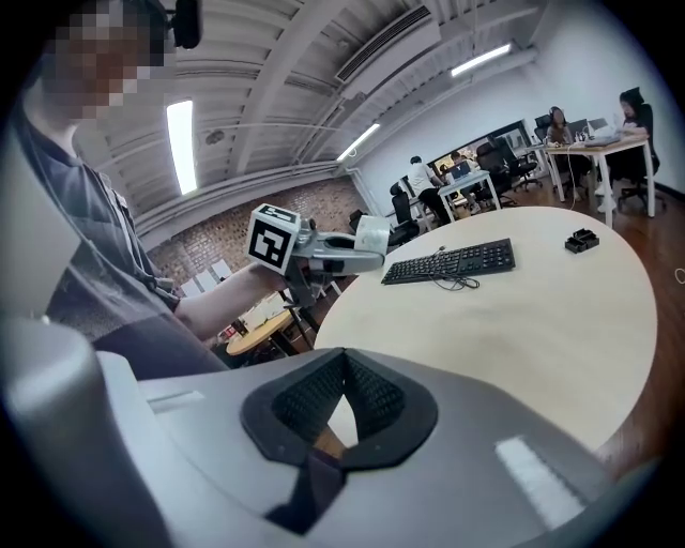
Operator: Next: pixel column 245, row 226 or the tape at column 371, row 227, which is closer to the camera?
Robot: the tape at column 371, row 227
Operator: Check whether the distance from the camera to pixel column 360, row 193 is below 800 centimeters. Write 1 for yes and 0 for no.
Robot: 1
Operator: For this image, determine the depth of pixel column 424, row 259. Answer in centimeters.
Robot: 54.3 centimeters
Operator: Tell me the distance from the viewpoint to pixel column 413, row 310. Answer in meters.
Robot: 0.390 meters
